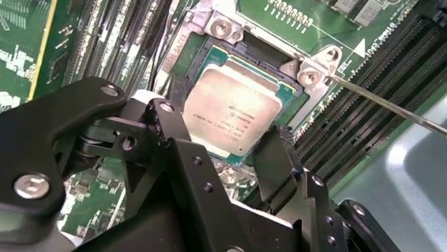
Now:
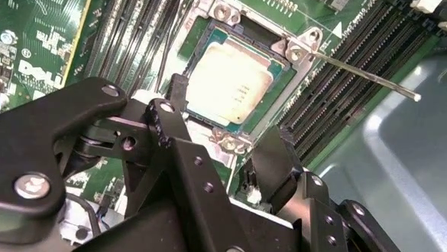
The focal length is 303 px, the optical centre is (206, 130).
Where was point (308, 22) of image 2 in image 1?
[325, 39]
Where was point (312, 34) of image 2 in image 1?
[330, 53]
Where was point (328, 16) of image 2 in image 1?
[350, 32]
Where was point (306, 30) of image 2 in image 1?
[322, 48]
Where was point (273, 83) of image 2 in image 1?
[281, 110]
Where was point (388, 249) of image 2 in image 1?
on the gripper
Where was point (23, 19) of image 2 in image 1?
out of view
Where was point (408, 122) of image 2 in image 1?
[442, 158]
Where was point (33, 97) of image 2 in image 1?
hidden
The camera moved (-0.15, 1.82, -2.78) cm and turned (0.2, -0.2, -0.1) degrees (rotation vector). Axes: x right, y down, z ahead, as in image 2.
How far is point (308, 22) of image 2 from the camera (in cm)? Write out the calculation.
Match in image 1: (325, 39)
Lens distortion: small
With the camera's turn undone = (325, 39) rotated by (-0.2, 0.2, 0.1) degrees = (326, 40)
Shift in x = 326 - 308 = 18 px
Pixels from centre = 326 - 206 = 120 px
Depth = (focal length × move right - pixels from centre × move ahead) / shift = (303 × (-0.15) - 120 × (-2.78)) / 18 = (-45.45 - (-333.6)) / 18 = 288.15 / 18 = 16.0 cm
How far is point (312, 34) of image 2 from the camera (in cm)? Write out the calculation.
Match in image 1: (330, 53)
Lens distortion: small
With the camera's turn undone = (330, 53) rotated by (-0.2, 0.2, 0.1) degrees = (331, 54)
Shift in y = 54 - 34 = 20 px
Pixels from centre = 54 - 130 = -76 px
Depth = (focal length × move down - pixels from centre × move ahead) / shift = (303 × 1.82 - (-76) × (-2.78)) / 20 = (551.46 - 211.28) / 20 = 340.18 / 20 = 17.0 cm
